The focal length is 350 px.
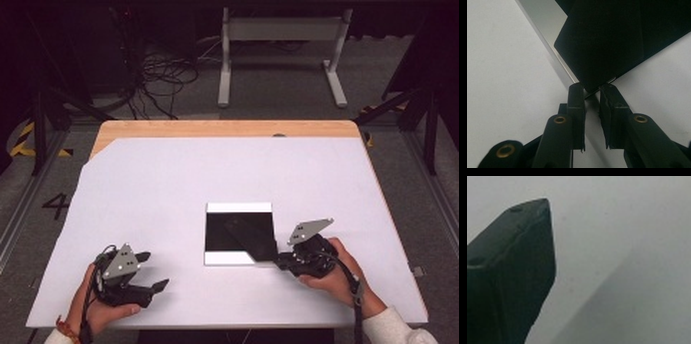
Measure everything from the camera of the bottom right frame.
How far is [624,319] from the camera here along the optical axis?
11.6 cm

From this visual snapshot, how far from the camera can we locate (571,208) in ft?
0.453

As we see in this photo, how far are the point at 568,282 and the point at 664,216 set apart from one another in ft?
0.142

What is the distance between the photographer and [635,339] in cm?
11.2

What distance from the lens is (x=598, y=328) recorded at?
0.116 meters

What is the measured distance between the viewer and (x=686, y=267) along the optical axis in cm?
11.9

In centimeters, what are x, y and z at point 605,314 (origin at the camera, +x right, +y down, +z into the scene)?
(0.9, 1.8, 11.8)

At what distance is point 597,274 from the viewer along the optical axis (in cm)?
12.4

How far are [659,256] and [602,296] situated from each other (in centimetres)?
2.5

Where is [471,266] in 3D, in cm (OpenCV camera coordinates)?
(-2.1, 0.1, 7.7)

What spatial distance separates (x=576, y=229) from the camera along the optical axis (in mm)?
134

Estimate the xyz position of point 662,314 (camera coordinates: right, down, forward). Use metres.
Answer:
(0.028, 0.018, 0.114)

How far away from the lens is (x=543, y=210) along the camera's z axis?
10.1 cm

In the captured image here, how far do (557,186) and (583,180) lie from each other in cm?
1.1

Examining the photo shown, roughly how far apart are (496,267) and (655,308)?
2.32 inches

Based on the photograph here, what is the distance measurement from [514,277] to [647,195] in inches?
2.80

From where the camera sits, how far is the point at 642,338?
11.2 centimetres
